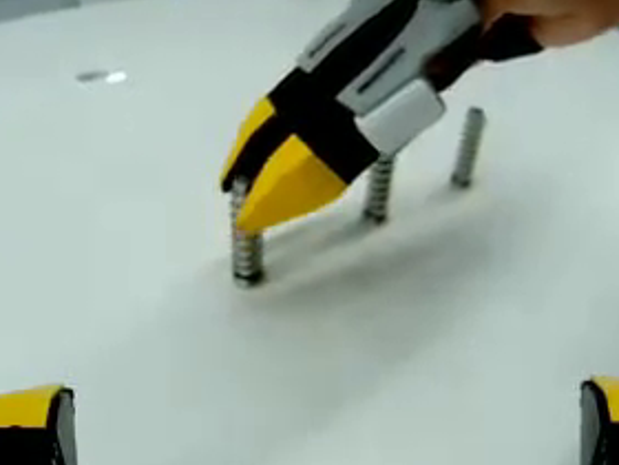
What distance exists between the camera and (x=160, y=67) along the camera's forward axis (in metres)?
0.518

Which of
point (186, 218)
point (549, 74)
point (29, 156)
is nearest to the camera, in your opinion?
point (186, 218)

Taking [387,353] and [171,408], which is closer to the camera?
[171,408]

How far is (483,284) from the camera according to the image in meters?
0.245

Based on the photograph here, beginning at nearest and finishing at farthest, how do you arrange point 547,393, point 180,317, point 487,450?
point 487,450 → point 547,393 → point 180,317

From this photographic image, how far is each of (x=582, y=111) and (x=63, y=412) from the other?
591 millimetres

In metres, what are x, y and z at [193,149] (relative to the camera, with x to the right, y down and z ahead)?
(-0.090, -0.063, 0.352)

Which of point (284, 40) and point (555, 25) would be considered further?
point (284, 40)

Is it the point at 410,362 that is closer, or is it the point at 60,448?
the point at 60,448

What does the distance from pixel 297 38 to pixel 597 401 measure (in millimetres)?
662

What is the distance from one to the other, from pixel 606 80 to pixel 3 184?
833mm

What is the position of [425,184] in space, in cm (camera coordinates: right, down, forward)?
(8.3, -3.3, 32.8)

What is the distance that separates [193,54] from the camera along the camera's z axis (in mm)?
566

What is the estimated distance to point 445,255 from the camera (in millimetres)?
264

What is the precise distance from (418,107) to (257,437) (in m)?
0.142

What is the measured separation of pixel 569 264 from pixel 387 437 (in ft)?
0.546

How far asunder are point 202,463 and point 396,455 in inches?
2.87

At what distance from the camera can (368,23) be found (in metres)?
0.200

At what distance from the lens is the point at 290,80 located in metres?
0.217

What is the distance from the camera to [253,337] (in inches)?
8.28

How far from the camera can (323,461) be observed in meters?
0.162

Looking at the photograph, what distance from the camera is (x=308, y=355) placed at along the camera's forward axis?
20.5 centimetres

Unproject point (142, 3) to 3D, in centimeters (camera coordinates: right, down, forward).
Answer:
(-38.1, -50.2, 91.1)
